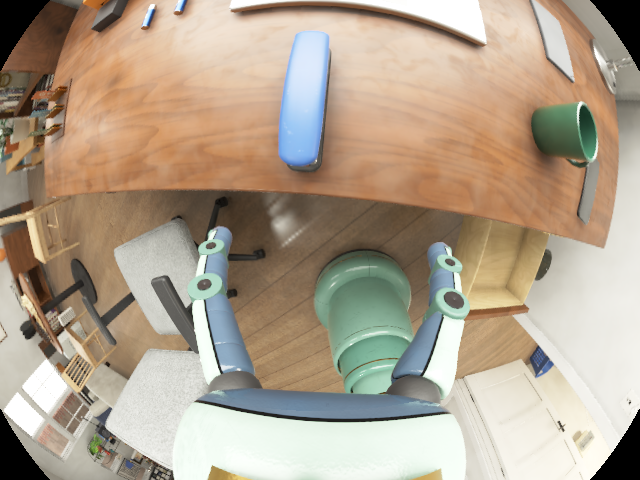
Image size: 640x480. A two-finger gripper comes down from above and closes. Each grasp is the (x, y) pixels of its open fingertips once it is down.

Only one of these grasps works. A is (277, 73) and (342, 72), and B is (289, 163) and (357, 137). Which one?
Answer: A

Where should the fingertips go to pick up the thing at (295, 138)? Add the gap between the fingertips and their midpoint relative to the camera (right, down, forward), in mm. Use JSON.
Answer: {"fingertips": [[276, 94], [338, 97]], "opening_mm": 58, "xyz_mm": [-12, -134, 171]}

